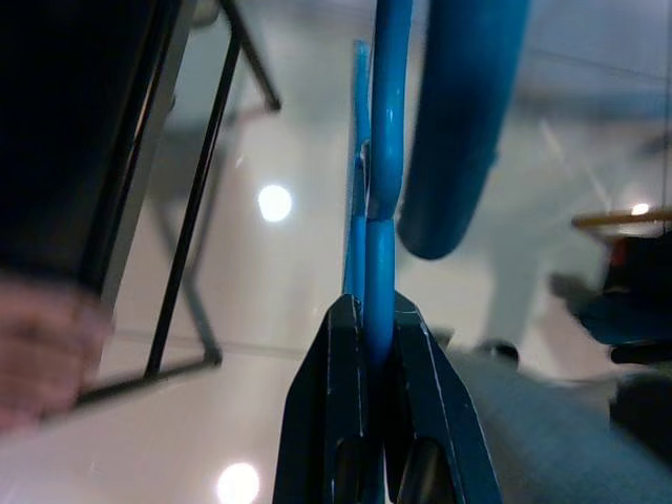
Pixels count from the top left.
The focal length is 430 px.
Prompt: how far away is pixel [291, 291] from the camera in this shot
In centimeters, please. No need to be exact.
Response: 72 centimeters.

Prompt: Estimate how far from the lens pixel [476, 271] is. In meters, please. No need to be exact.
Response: 0.77 meters.

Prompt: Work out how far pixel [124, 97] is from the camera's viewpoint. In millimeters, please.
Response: 294 millimeters.

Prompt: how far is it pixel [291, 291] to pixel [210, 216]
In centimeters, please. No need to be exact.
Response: 19 centimeters.

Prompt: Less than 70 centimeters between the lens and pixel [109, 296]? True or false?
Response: True.

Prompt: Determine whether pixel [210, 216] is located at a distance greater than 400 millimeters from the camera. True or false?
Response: True.

